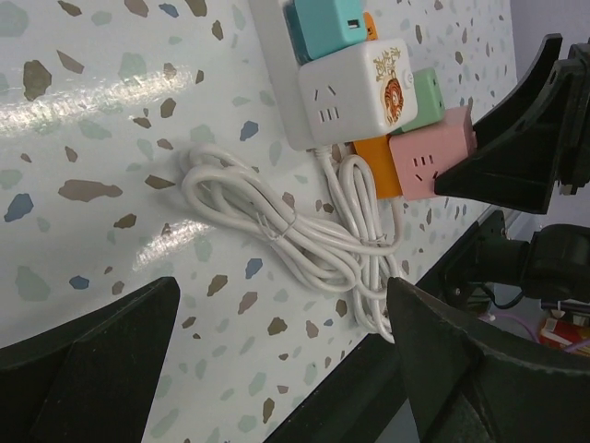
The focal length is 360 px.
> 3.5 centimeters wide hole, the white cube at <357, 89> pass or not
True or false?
False.
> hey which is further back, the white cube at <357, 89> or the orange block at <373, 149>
orange block
